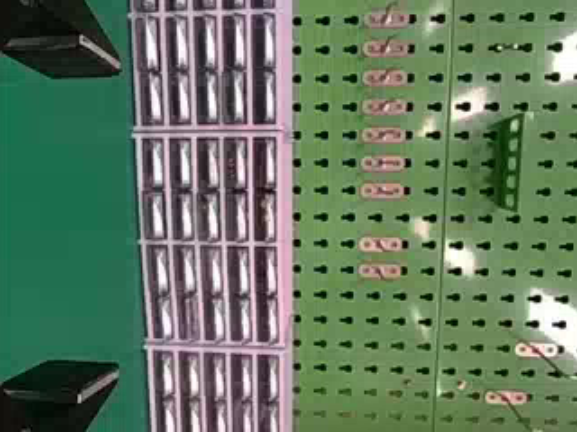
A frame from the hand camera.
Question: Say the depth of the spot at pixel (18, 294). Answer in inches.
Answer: 15.7

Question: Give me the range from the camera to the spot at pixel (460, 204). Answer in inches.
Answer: 27.1

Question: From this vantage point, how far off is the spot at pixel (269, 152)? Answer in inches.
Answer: 22.3

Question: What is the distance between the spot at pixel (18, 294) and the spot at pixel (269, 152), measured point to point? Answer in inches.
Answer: 13.4

